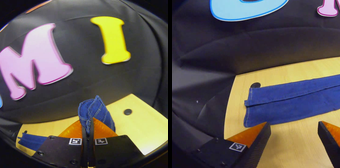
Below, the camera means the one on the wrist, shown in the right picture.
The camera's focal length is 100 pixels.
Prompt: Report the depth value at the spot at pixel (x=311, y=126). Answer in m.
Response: 0.238 metres.

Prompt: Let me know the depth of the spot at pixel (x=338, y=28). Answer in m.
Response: 0.261 metres.

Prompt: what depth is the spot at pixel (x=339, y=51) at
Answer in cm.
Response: 38.4 centimetres.

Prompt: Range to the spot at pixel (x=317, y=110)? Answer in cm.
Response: 26.6 centimetres.

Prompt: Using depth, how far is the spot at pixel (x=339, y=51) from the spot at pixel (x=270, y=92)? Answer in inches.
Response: 19.1 inches.

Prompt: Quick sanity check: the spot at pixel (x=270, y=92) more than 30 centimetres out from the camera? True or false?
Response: True.

